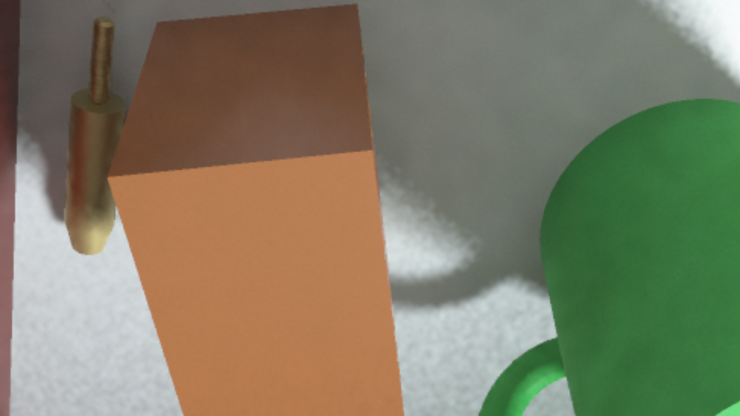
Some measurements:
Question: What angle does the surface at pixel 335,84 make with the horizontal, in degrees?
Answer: 90

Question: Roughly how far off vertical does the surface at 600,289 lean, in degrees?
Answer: 3

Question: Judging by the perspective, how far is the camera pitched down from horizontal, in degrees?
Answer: 57

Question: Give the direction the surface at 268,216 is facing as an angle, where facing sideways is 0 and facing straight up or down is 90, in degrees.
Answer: 90

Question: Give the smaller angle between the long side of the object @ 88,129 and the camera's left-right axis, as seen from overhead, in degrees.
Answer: 77

